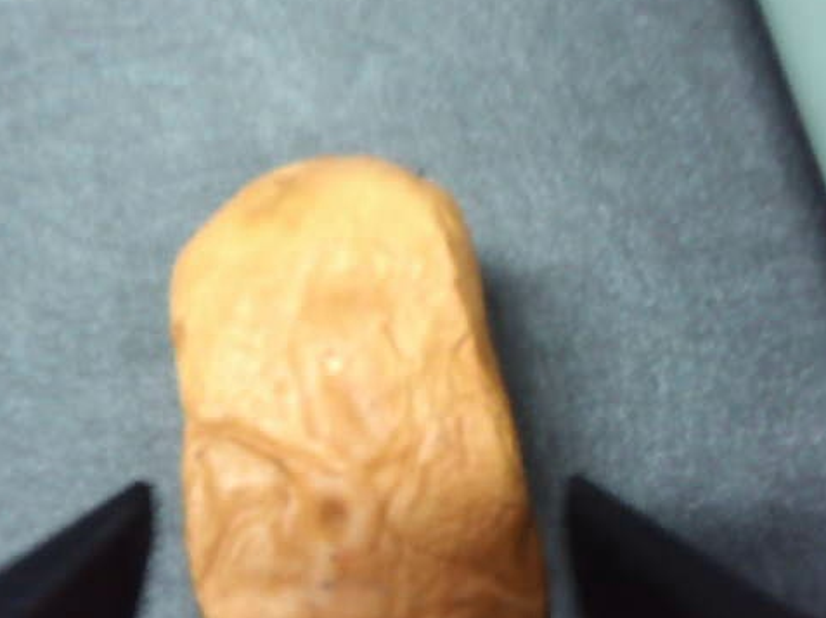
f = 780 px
Input: distance from fingertips to the potato at (364,544) (millimetres)?
Output: roughly 34 mm
